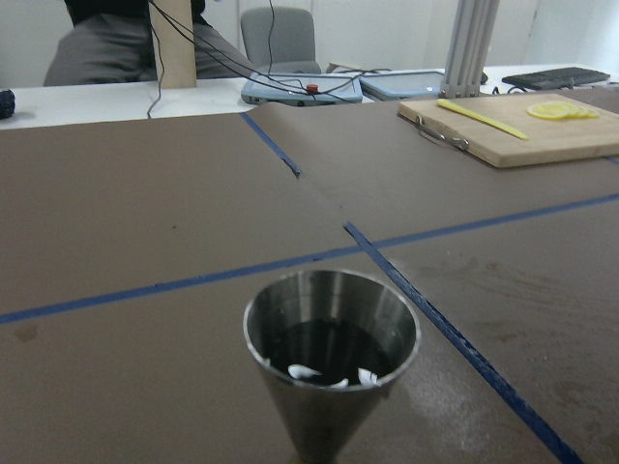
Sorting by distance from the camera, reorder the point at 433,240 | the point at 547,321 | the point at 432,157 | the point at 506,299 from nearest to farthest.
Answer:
1. the point at 547,321
2. the point at 506,299
3. the point at 433,240
4. the point at 432,157

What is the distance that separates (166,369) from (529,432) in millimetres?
201

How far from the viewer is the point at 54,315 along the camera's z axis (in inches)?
11.86

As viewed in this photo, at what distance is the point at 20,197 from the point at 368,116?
0.547 metres

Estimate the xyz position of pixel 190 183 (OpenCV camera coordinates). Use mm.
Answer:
(-135, -58, 508)

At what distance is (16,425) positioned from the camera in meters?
0.226

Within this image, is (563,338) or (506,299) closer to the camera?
(563,338)

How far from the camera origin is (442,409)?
24.4cm

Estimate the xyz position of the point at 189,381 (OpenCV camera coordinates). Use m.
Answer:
(-0.069, 0.083, 0.255)

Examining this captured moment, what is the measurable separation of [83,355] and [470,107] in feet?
2.227

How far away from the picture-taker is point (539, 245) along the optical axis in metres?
0.408

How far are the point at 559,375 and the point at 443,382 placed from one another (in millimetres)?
72

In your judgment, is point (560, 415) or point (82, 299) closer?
point (560, 415)

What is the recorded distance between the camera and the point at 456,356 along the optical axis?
280mm

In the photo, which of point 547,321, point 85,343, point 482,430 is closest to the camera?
point 482,430

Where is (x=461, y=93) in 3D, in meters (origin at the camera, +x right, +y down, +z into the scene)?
(0.262, -0.244, 0.776)

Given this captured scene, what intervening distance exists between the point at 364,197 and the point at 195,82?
0.729 metres

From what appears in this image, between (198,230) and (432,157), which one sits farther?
(432,157)

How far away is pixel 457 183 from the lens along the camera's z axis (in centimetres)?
53.1

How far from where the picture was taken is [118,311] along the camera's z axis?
1.008 feet

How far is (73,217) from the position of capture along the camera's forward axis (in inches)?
16.72

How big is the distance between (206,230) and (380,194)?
19.5 centimetres

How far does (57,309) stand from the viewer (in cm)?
30.6
